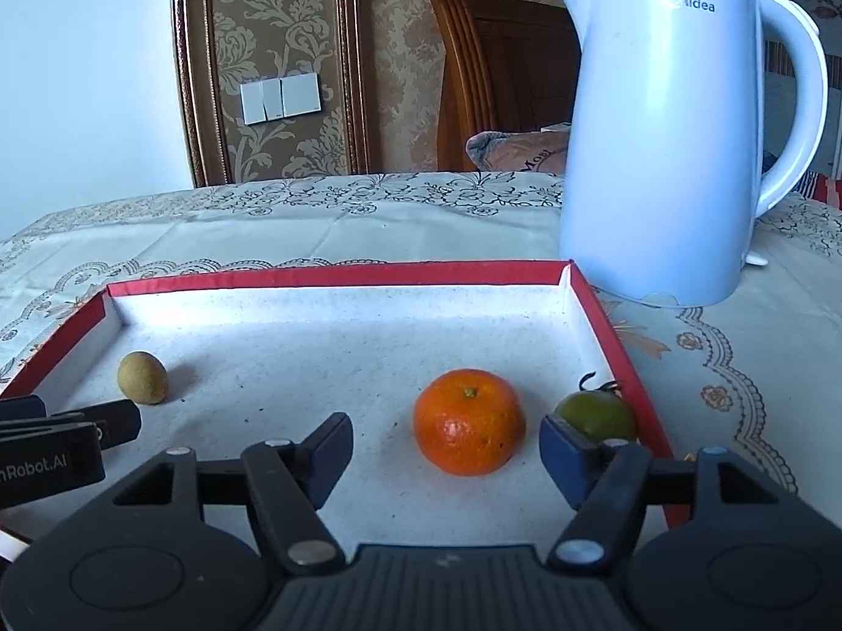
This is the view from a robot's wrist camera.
What's the tangerine at (468, 418)'s width?
42 millimeters

Which is at less depth: the wooden headboard at (512, 54) or the tangerine at (468, 418)?
the tangerine

